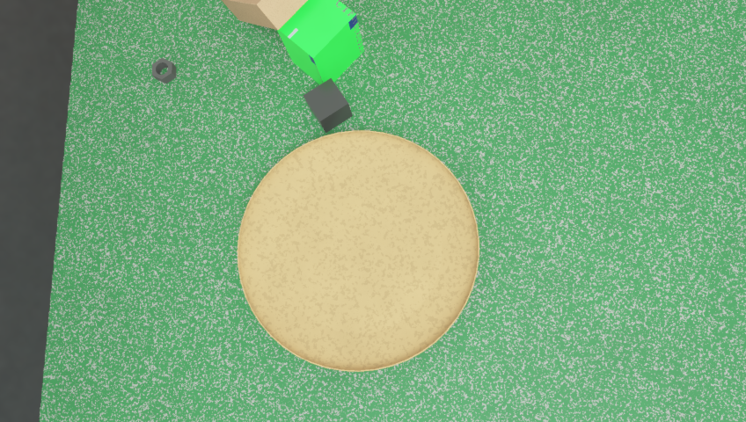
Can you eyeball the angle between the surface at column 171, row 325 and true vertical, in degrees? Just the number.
90

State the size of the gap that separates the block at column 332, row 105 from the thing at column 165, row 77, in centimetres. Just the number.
18.0

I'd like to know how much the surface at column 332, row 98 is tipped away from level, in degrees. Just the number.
0

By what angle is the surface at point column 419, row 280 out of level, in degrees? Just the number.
0

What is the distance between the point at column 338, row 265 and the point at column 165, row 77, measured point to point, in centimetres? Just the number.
32.3

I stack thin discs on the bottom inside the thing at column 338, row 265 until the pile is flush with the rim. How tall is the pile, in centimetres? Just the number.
2.2

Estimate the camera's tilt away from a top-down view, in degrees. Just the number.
14

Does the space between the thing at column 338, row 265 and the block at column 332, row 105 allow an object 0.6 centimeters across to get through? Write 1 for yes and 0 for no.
1

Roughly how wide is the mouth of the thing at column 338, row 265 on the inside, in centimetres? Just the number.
26.9

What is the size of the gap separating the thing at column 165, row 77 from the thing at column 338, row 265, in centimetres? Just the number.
18.9

